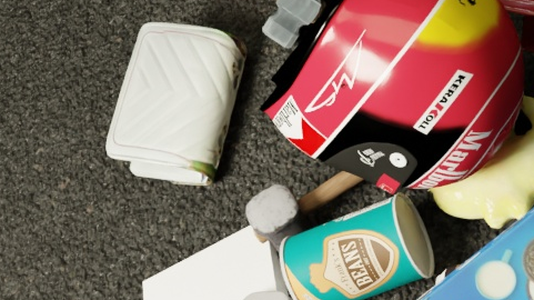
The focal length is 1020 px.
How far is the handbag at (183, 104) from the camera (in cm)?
134.4
